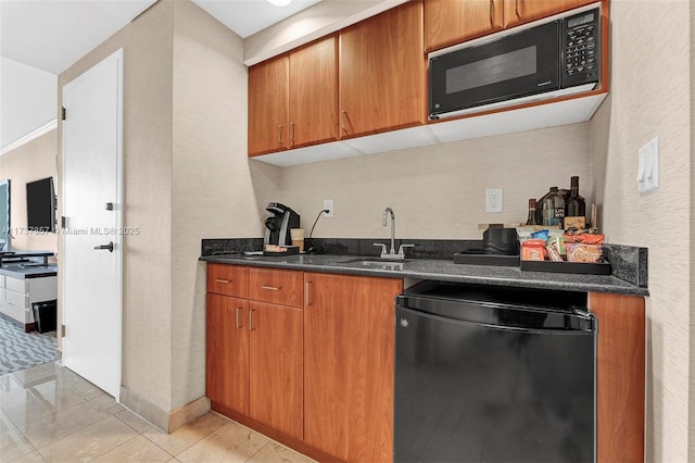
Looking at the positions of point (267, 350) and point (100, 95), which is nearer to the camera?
point (267, 350)

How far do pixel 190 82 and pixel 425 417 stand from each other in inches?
80.4

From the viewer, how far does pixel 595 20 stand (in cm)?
115

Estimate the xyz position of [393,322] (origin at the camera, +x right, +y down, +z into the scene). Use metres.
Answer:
(0.18, 0.36, 1.22)

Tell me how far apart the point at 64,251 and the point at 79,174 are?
2.12 ft

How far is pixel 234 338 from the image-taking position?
1.71m

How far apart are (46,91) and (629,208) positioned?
4.71 meters

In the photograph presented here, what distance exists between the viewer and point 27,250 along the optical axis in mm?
4844

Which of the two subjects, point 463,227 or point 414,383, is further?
point 463,227

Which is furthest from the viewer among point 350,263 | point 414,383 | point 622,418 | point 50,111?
point 50,111

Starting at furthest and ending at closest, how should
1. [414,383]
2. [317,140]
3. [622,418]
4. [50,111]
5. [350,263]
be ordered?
[50,111] > [317,140] > [350,263] > [414,383] > [622,418]

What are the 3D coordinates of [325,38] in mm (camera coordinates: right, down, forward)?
(-129, -1120, 1811)

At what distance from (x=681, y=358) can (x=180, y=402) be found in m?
2.07

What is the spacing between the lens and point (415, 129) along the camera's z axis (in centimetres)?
160

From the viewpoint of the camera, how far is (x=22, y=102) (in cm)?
340

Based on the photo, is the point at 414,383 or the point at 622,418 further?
the point at 414,383

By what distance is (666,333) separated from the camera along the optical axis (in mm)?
735

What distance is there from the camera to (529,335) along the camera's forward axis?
36.2 inches

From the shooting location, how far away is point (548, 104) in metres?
1.30

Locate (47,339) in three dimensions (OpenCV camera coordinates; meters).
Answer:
(-3.01, 1.08, 3.12)

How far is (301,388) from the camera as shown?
4.81ft

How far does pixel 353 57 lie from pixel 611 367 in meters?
1.73

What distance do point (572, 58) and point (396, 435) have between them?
158 centimetres
